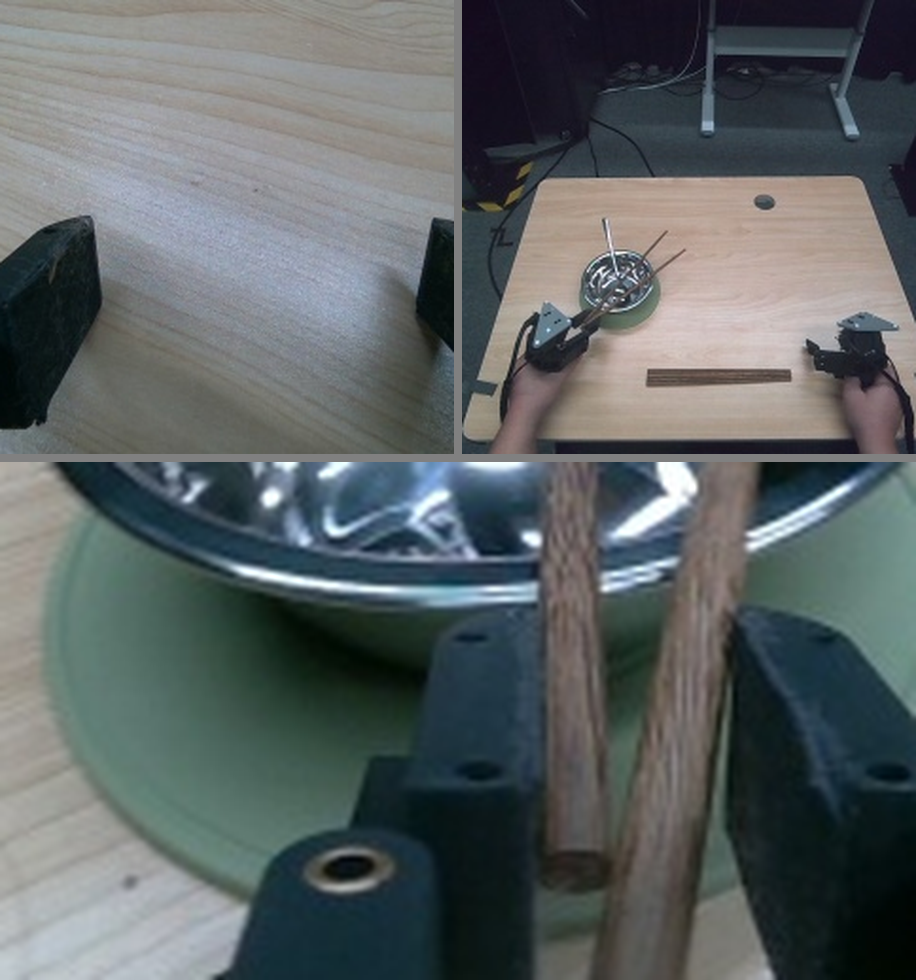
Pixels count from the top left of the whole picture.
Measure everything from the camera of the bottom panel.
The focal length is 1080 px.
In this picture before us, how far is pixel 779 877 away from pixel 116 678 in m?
0.125

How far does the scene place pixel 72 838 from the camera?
0.165 meters

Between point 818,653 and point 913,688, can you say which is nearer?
point 818,653

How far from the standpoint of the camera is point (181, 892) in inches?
6.19

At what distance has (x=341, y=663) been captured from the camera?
0.177m

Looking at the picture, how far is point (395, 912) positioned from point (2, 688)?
0.140 m

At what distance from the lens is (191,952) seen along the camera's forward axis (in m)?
0.151

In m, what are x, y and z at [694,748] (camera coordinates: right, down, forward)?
(0.020, 0.002, 0.091)

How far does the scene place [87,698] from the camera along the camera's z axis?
0.178m

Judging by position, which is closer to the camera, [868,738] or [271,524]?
[868,738]

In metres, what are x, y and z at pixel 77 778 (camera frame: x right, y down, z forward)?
(-0.058, 0.009, 0.172)

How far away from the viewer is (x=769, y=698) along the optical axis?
86 mm

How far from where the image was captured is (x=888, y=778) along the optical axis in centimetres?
7.3

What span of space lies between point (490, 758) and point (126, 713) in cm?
11.2

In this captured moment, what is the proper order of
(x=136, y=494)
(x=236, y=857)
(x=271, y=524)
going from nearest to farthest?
(x=136, y=494)
(x=236, y=857)
(x=271, y=524)

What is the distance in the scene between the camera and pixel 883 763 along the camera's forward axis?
0.242ft

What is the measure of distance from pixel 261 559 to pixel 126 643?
0.068 m
